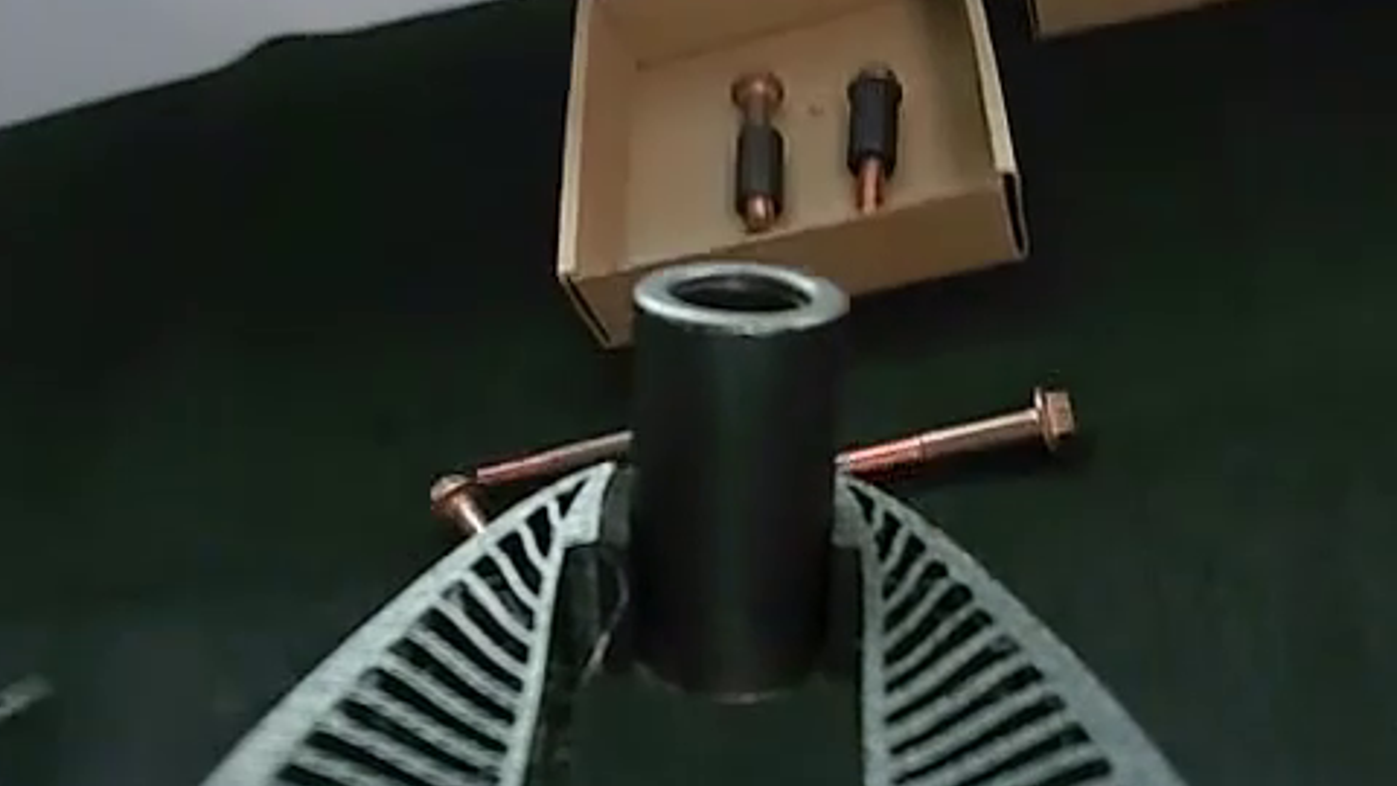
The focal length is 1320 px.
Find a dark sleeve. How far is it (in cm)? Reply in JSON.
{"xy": [737, 475], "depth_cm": 12.0}
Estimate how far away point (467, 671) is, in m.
0.103
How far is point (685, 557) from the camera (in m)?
0.123
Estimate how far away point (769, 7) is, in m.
0.538
